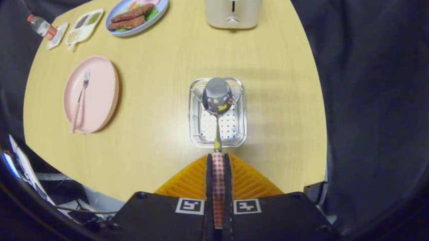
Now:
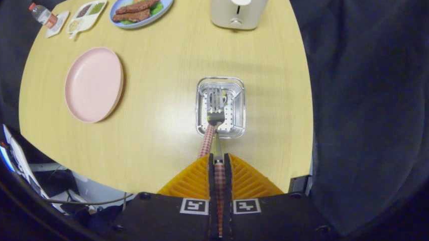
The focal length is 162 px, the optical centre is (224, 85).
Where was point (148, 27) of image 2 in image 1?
[144, 34]
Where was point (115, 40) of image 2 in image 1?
[112, 49]
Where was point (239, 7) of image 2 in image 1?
[234, 4]
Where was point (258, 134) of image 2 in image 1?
[266, 141]
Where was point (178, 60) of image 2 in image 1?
[174, 65]
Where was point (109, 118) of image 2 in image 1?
[107, 127]
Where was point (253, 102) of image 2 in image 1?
[258, 106]
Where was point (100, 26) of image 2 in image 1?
[97, 36]
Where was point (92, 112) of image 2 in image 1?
[89, 121]
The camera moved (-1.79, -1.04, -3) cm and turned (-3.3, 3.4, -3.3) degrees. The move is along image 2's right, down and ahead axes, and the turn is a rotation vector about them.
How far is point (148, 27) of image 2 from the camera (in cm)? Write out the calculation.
Match in image 1: (144, 34)
Lens distortion: too large to triangulate
Estimated depth: about 38.8 cm
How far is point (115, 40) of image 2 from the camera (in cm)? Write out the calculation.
Match in image 1: (112, 49)
Lens distortion: too large to triangulate
Estimated depth: about 36.9 cm
